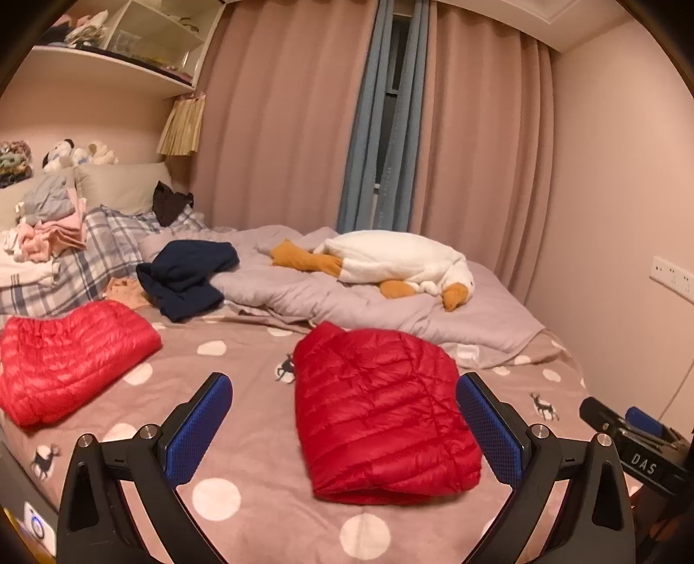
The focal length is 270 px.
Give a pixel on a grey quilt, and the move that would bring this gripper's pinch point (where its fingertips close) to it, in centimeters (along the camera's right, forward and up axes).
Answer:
(369,307), offset (5.8, 54.3, 1.2)

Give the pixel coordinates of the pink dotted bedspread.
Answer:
(243,490)

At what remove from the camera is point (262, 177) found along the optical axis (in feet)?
4.484

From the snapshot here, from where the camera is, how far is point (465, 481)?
9.98 inches

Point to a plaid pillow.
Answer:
(100, 255)

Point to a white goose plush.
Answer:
[399,264]

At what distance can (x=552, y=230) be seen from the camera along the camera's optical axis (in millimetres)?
1187

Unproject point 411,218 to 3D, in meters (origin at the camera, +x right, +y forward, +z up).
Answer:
(0.342, 1.332, 0.421)

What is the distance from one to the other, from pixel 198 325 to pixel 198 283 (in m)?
0.158

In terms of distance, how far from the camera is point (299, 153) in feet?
4.281

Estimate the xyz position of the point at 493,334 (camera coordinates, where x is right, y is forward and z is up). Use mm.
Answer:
(422, 683, -102)

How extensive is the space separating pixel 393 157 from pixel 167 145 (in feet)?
4.454

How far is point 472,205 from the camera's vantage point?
1.284 m

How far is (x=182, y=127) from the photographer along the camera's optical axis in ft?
3.678

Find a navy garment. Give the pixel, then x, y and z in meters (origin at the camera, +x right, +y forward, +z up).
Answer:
[187,277], at (-0.463, 0.681, 0.062)

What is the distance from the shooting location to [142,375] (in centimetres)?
39.9

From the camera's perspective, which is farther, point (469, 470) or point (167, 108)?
point (167, 108)

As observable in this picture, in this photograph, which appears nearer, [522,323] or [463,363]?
[463,363]

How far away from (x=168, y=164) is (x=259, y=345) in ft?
5.233

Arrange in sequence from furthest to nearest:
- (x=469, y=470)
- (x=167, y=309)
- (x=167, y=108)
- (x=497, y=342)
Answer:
(x=167, y=108)
(x=497, y=342)
(x=167, y=309)
(x=469, y=470)

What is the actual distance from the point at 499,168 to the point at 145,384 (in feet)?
5.633

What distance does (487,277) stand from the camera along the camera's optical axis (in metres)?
1.173
